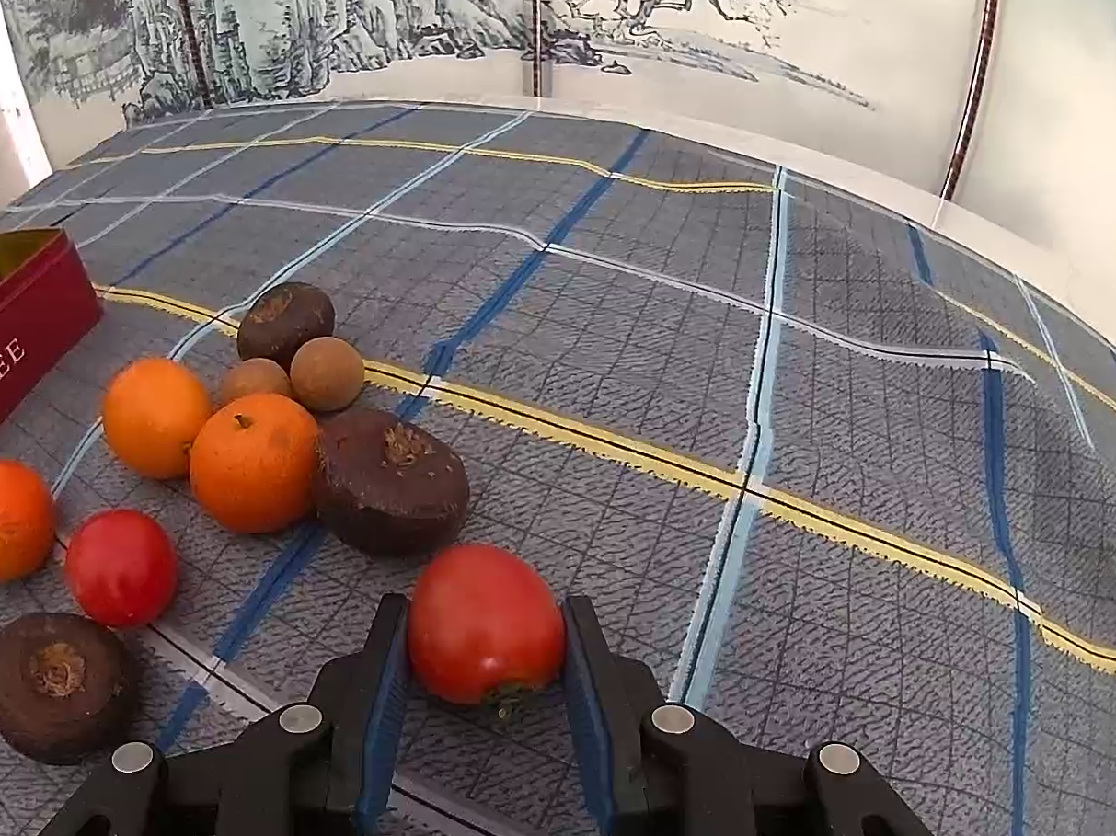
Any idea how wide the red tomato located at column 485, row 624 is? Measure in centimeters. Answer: 3.0 cm.
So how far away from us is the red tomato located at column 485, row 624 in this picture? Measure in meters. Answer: 0.102 m.
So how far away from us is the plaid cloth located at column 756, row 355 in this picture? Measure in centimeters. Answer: 19.2 cm.
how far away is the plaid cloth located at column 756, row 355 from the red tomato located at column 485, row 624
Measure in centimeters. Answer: 15.3 cm.
